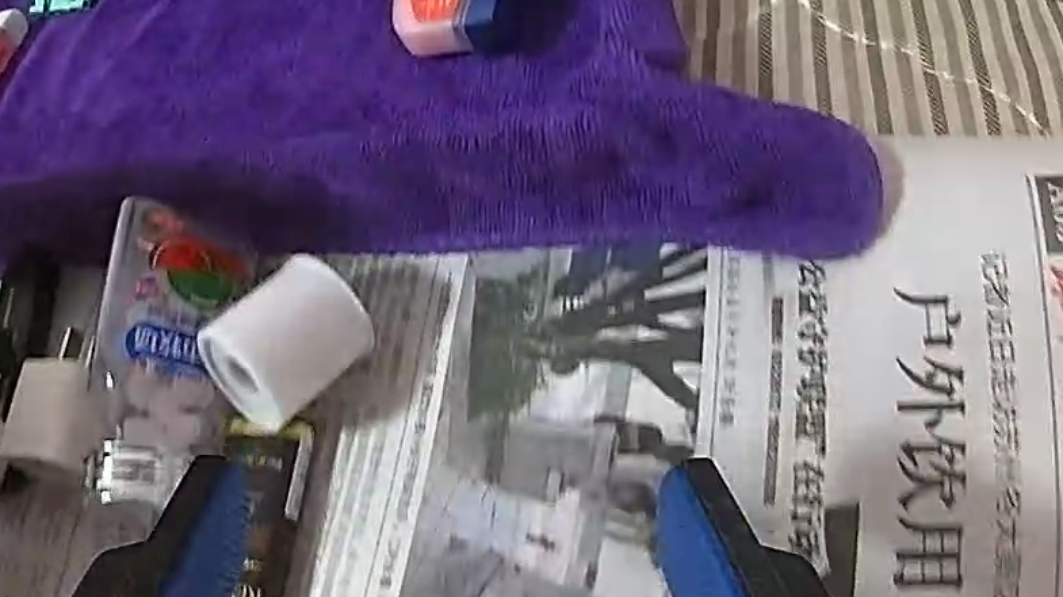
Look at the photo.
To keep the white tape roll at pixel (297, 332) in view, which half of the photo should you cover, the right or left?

Right.

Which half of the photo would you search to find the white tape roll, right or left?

Left.

